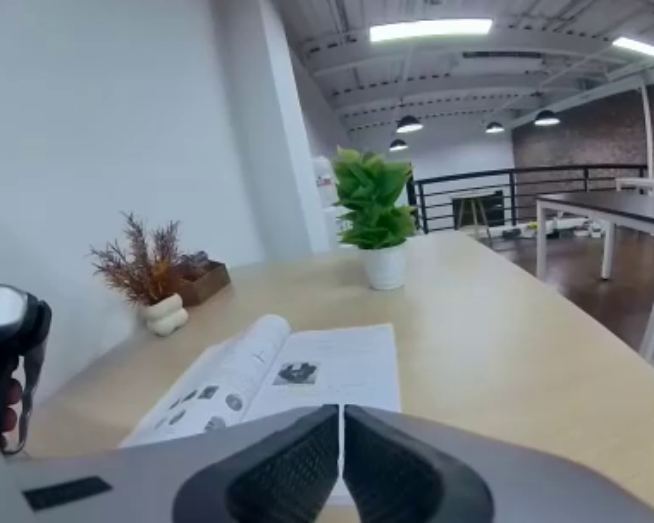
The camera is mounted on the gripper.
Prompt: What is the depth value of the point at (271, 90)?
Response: 1.4 meters

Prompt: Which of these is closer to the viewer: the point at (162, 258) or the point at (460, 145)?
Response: the point at (162, 258)

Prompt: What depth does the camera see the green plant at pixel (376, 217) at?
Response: 0.5 meters

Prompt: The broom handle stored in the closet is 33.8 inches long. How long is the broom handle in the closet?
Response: The broom handle is 33.8 inches long.

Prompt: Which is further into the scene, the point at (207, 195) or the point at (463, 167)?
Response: the point at (463, 167)

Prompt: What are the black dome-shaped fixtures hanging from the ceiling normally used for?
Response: Lighting the room.

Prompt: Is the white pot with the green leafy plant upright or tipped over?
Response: The white pot is standing upright on the table.

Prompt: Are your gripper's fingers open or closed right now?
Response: My gripper is closed, with its two fingers together.

